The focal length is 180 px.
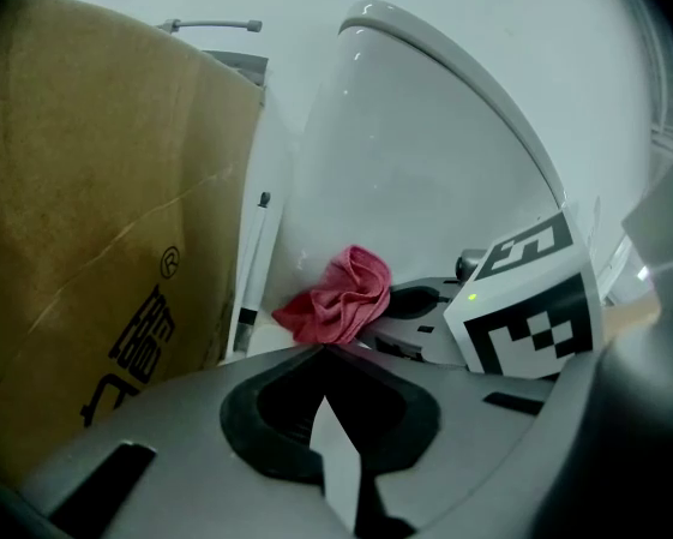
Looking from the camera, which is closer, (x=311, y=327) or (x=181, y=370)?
(x=311, y=327)

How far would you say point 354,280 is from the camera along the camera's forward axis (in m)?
0.167

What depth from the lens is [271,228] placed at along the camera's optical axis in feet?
1.216

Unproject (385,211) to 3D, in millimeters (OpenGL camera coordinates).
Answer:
(43, 49, -150)

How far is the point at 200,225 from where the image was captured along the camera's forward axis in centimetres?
18.4

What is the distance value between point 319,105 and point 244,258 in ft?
1.241

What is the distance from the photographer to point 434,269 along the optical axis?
0.199m

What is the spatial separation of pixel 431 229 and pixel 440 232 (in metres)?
0.013

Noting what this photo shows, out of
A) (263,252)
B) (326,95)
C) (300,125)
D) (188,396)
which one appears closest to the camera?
(188,396)

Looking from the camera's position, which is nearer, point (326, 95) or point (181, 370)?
point (326, 95)

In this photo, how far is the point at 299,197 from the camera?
5.49 inches

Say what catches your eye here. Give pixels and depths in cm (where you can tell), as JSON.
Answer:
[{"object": "white toilet", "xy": [418, 154], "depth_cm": 11.8}, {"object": "brown cardboard box", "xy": [82, 225]}, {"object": "bunched pink cloth", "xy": [338, 297], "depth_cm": 16.3}]

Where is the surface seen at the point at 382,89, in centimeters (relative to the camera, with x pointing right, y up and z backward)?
(3.3, 12.0, -8.7)

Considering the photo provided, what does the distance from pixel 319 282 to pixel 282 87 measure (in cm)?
31.6

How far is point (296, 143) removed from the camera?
26.9 centimetres

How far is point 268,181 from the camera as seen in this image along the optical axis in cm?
30.8

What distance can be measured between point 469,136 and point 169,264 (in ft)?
0.974

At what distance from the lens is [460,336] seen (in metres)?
0.070
